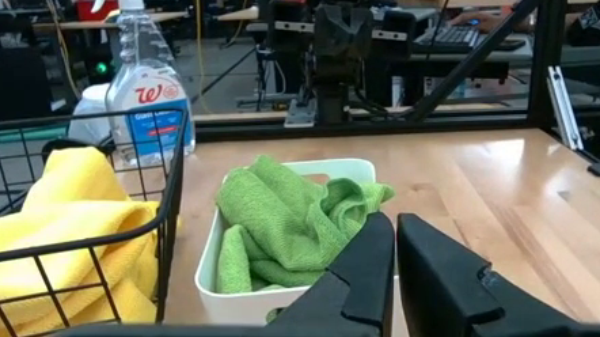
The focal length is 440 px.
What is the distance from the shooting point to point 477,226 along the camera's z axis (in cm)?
45.2

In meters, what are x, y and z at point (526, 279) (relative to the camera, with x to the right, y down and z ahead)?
(0.198, 0.097, 0.363)

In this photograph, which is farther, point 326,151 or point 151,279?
point 326,151

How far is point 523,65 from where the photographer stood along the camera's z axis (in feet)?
3.373

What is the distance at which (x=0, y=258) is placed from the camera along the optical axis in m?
0.241

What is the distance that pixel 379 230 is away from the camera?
92 mm

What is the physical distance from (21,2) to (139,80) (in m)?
4.436

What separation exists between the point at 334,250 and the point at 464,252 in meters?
0.233

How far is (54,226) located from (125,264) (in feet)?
0.254

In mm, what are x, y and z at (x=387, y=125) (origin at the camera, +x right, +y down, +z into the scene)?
(154, -75, 755)

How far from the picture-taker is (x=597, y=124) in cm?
70.8

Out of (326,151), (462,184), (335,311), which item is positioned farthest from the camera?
(326,151)

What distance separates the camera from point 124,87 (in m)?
0.665

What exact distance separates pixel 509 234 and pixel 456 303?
417 millimetres

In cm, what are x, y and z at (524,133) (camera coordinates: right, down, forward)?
(38.3, -5.9, 70.9)

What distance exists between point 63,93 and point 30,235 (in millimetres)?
4752

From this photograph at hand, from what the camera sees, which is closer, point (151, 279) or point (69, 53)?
point (151, 279)

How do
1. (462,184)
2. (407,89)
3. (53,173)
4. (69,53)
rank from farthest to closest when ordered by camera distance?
(69,53)
(407,89)
(462,184)
(53,173)

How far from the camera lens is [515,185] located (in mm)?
530

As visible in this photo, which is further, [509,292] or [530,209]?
[530,209]

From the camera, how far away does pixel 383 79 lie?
1.106 metres

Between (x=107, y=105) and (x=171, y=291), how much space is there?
1.253 feet

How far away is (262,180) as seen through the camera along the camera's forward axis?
1.302ft
